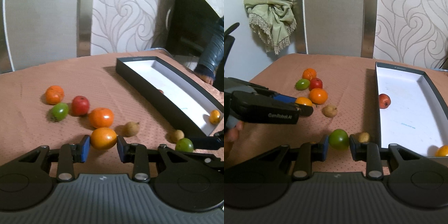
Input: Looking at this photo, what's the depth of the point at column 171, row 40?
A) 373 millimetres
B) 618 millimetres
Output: B
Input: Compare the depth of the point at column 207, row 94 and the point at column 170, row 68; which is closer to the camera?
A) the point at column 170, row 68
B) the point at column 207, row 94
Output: B
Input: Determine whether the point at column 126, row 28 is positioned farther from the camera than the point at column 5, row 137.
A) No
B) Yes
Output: B
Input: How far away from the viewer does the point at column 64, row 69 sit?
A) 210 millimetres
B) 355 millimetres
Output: B
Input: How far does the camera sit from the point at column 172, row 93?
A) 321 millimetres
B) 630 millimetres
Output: A
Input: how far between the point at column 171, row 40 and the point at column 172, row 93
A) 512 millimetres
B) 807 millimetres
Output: A
